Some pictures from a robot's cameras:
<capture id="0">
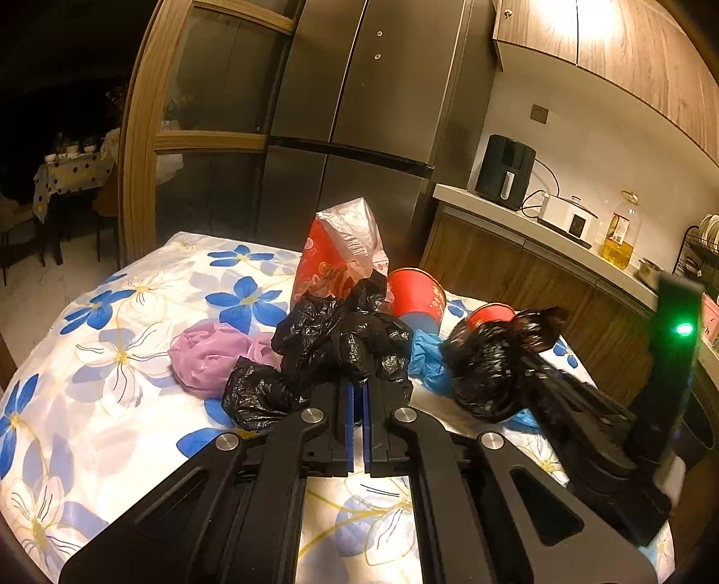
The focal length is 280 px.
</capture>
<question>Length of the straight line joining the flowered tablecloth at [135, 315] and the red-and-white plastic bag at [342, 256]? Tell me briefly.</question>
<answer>Roughly 22.1cm.</answer>
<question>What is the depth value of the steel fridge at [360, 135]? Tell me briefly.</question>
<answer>Close to 78.5cm.</answer>
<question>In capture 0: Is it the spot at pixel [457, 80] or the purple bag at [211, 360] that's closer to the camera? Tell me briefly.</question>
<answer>The purple bag at [211, 360], by the look of it.</answer>
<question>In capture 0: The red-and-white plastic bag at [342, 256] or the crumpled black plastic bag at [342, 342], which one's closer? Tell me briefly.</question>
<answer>Closer: the crumpled black plastic bag</answer>
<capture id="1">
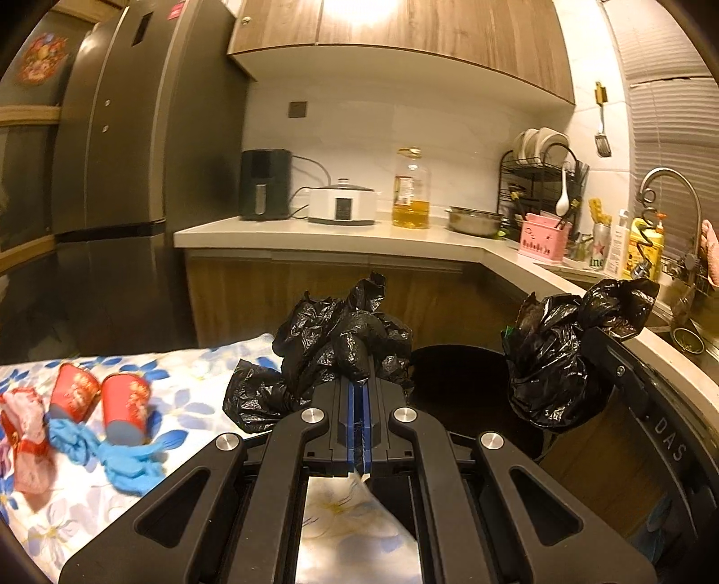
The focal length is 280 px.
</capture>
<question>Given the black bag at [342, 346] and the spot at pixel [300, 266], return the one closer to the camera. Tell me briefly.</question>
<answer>That would be the black bag at [342, 346].</answer>
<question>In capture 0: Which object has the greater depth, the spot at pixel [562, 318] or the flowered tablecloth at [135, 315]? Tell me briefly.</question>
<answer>I think the flowered tablecloth at [135, 315].</answer>
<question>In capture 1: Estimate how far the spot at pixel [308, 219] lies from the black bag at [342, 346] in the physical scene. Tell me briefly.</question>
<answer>roughly 100.6cm</answer>
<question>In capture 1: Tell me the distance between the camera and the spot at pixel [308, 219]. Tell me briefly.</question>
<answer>Its depth is about 104.4cm.</answer>
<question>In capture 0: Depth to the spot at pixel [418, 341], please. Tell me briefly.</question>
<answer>24.6cm, roughly.</answer>
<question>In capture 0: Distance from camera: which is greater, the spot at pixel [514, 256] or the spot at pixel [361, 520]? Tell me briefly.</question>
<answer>I'd go with the spot at pixel [514, 256].</answer>
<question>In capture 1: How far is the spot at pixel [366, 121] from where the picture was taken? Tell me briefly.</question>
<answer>Roughly 113.0cm from the viewpoint.</answer>
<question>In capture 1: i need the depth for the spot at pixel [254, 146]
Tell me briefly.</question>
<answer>Approximately 115.0cm.</answer>
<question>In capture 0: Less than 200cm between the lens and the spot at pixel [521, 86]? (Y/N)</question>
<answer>Y</answer>
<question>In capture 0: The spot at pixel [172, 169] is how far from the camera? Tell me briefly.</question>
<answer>It's about 78.8cm away.</answer>
